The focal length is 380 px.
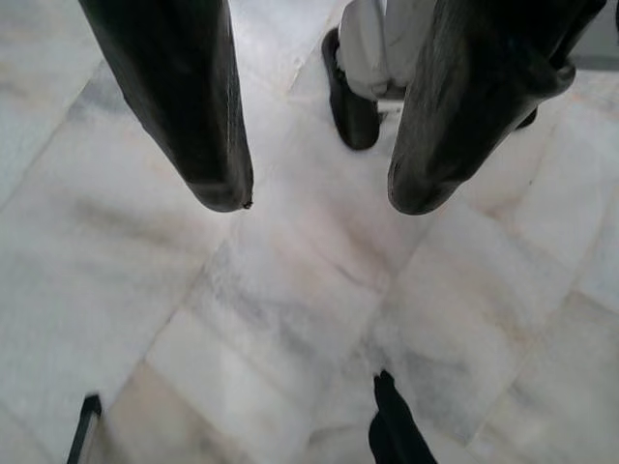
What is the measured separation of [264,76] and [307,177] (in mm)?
179

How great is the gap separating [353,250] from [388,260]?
6.1 cm

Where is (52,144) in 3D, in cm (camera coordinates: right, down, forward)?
(-43.0, -15.4, 63.1)

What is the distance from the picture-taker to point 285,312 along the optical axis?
2.106 feet

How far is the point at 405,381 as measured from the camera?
0.653 m

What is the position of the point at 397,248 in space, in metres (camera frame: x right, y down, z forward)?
(0.146, 0.020, 0.641)

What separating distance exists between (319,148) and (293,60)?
147 millimetres

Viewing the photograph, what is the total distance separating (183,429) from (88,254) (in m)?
0.338

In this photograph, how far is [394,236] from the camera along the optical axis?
2.098 feet

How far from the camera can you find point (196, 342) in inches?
25.31

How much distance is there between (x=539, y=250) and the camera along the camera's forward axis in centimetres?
65.1

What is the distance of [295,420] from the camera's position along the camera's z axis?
0.650 metres

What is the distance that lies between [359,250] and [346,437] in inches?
12.68

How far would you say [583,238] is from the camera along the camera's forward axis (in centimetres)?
65.3

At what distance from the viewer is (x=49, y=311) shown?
25.22 inches

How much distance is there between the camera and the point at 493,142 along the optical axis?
86mm

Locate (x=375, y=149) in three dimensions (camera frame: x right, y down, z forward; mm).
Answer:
(106, -143, 625)

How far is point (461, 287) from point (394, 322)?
12.9cm
